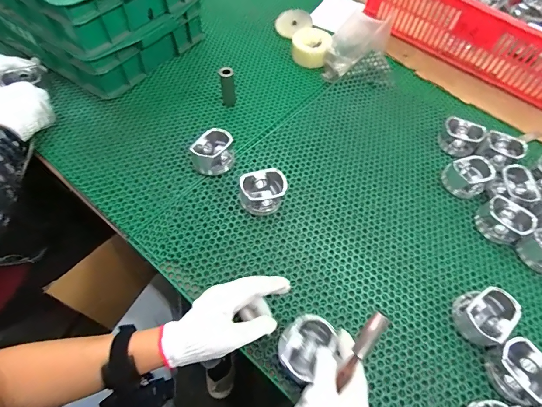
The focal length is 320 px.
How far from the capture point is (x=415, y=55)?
789 millimetres

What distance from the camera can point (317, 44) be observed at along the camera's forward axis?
2.477 ft

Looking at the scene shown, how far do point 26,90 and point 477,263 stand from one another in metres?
0.86

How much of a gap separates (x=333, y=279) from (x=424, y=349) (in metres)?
0.16

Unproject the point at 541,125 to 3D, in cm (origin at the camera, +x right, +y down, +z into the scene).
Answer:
(60.9, -17.6, 67.8)

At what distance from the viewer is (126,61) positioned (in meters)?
0.66

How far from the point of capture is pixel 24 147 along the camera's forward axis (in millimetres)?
572

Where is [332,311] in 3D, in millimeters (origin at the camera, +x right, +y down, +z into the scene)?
(93, 161, 466)

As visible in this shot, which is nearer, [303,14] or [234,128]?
[234,128]

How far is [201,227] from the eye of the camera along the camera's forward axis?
20.85 inches

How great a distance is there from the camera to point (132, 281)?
0.68 m

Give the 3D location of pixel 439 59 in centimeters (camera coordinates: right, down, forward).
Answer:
(43.2, -36.7, 78.2)

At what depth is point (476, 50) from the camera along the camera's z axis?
72.2 centimetres

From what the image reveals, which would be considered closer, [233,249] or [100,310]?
[233,249]

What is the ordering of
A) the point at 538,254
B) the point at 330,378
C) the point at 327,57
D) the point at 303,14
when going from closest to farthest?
the point at 330,378 < the point at 538,254 < the point at 327,57 < the point at 303,14

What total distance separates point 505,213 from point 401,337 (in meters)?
0.29

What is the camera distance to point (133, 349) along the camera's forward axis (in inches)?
14.77

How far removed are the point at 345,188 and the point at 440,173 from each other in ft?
0.65

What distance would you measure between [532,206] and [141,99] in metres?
0.79

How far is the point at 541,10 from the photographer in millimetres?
798

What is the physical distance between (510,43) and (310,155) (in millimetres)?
524

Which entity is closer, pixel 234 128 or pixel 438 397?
pixel 438 397

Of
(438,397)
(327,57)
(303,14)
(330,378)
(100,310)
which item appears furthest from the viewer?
(303,14)
